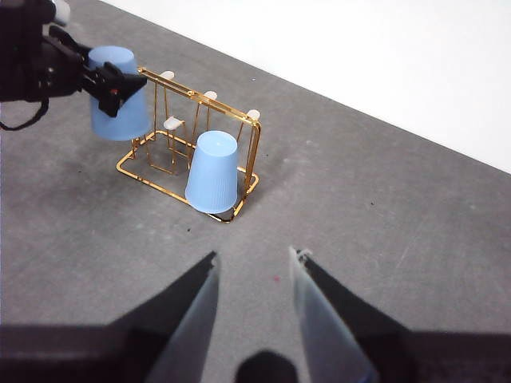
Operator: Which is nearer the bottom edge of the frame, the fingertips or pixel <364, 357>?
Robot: Pixel <364, 357> is nearer the bottom of the frame than the fingertips.
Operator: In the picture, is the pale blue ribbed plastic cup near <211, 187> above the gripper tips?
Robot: Yes.
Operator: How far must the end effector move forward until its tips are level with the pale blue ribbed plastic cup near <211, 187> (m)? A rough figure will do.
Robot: 0.37 m along the approach axis.
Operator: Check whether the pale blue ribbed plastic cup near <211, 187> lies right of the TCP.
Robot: no
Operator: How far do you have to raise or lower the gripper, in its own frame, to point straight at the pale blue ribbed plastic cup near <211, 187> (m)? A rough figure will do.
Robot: The gripper should go 0.11 m down.
